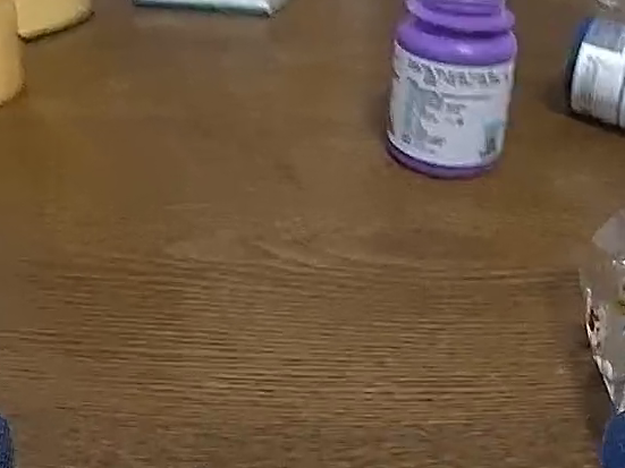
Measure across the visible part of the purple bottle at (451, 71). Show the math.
Physical size ≈ 5.9 cm
Edges: (394, 65), (511, 79)
Apparent size = √((511 - 394)² + (79 - 65)²) = 118 px
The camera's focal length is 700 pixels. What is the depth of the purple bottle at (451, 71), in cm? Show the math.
Distance = focal length · physical size / apparent size = 700 · 5.9 / 118 = 35.0 cm
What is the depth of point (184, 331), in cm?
26.4
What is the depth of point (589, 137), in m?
0.41
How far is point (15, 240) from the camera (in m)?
0.31
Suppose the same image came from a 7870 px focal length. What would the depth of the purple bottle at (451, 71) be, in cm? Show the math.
Distance = focal length · physical size / apparent size = 7870 · 5.9 / 118 = 393.5 cm
